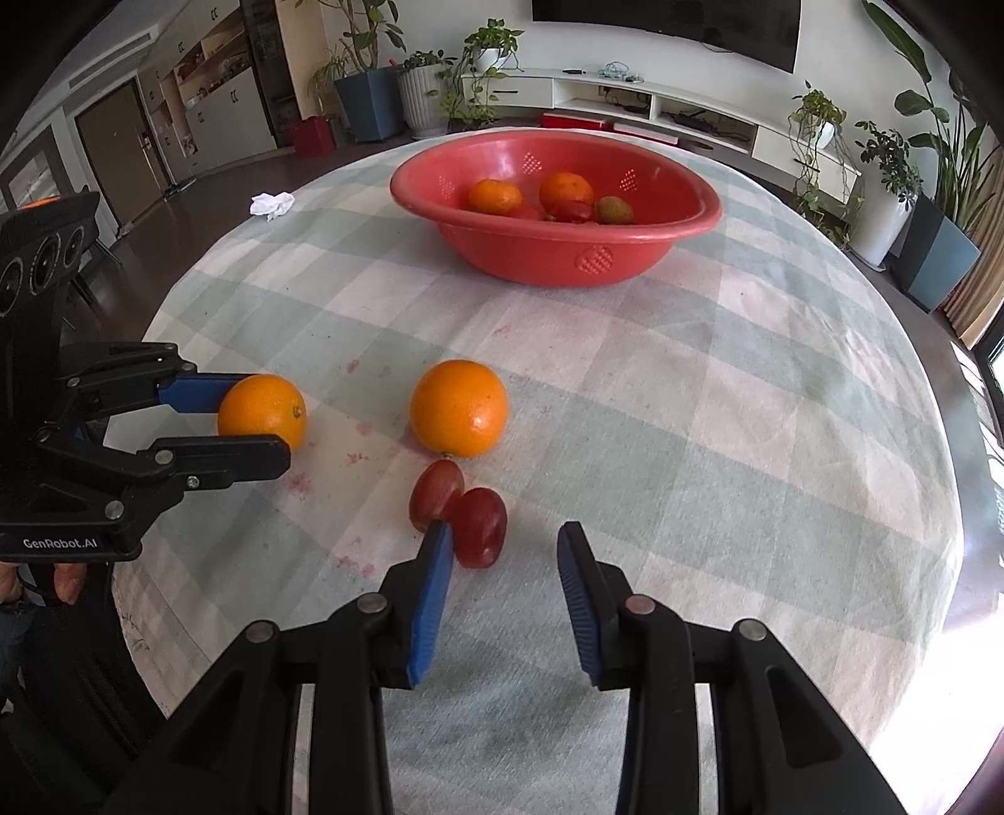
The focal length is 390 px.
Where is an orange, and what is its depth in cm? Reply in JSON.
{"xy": [458, 403], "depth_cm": 13.3}
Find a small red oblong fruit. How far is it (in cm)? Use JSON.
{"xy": [440, 485], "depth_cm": 13.0}
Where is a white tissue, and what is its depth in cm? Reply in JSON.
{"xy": [263, 205], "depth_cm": 28.1}
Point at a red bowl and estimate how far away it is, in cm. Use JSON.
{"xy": [674, 202], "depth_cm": 20.0}
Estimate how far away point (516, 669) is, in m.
0.11
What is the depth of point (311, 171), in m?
1.74
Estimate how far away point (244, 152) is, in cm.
224.2
